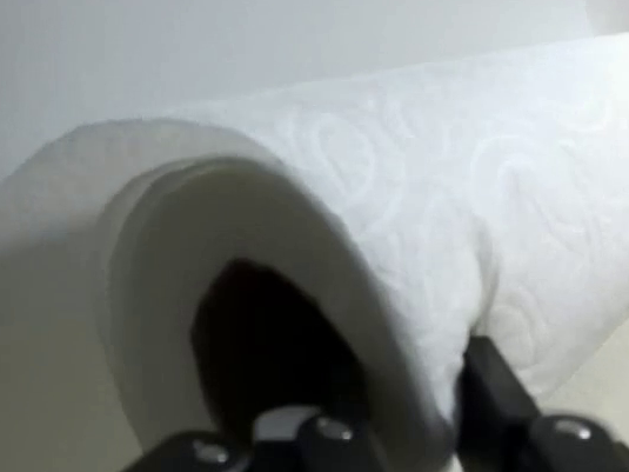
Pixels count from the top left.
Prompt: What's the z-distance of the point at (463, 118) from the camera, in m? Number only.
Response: 0.188

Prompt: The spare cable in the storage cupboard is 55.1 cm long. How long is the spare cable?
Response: 55.1 cm

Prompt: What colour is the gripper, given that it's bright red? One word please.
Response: Black

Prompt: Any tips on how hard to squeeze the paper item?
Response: Grip gently, it's soft and dents easily.

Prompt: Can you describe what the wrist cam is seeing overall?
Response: A white paper roll with an embossed swirl pattern fills most of the view, its open end turned toward the camera. Dark gripper parts show along the bottom edge, and the background is plain and pale.

